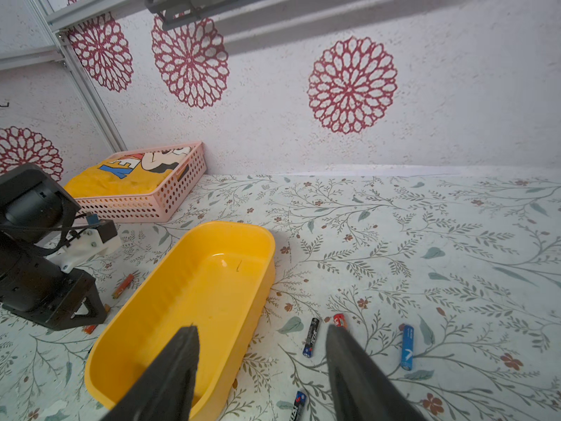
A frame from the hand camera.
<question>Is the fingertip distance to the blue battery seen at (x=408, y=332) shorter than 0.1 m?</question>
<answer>No.</answer>
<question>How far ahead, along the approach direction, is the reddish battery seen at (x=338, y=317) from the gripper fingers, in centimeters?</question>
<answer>About 14.0 cm, forward only.</answer>
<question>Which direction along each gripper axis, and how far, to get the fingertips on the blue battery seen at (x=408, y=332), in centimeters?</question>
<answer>The TCP reaches the blue battery seen at (x=408, y=332) after a tool-frame translation of 16.2 cm to the right, 14.5 cm down and 11.5 cm forward.</answer>
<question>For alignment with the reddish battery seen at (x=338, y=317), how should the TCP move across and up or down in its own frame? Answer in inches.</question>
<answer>To line the gripper up with the reddish battery seen at (x=338, y=317) in its own frame, it should move 3.6 in to the right and 6.0 in down.</answer>
